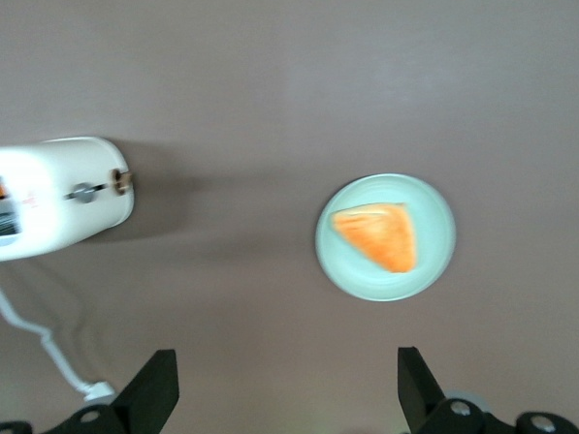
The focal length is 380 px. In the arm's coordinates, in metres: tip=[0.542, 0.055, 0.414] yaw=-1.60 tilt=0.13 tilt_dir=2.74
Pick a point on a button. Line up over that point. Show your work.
Button: pixel (86, 192)
Spot straight below the gripper: (322, 182)
Offset right in the picture ≈ -0.268 m
Offset up in the picture ≈ 0.017 m (as if seen from straight overhead; perspective puts the point's pixel below the landing spot)
Picture right, in the arm's axes = (cos(yaw), sin(yaw)) = (cos(-1.60), sin(-1.60)) = (-0.029, -1.000)
Picture up, in the arm's axes = (-sin(yaw), cos(yaw)) = (1.000, -0.029)
Move = offset right × picture right + offset up × picture up = -0.268 × (-0.029, -1.000) + 0.017 × (1.000, -0.029) = (0.025, 0.268) m
New position = tip + move = (0.542, 0.055) + (0.025, 0.268) = (0.567, 0.323) m
Length of the move = √(0.025² + 0.268²) = 0.269 m
Lined up already (within 0.02 m)? 0.269 ≥ 0.02, so no
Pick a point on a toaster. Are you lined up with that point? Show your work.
Toaster: pixel (59, 196)
Spot straight below the gripper: (322, 182)
Offset right in the picture ≈ -0.290 m
Offset up in the picture ≈ 0.017 m (as if seen from straight overhead; perspective puts the point's pixel below the landing spot)
Picture right, in the arm's axes = (cos(yaw), sin(yaw)) = (cos(-1.60), sin(-1.60)) = (-0.029, -1.000)
Picture up, in the arm's axes = (-sin(yaw), cos(yaw)) = (1.000, -0.029)
Move = offset right × picture right + offset up × picture up = -0.290 × (-0.029, -1.000) + 0.017 × (1.000, -0.029) = (0.025, 0.290) m
New position = tip + move = (0.542, 0.055) + (0.025, 0.290) = (0.567, 0.345) m
Length of the move = √(0.025² + 0.290²) = 0.291 m
Lined up (within 0.02 m)? 0.291 ≥ 0.02, so no
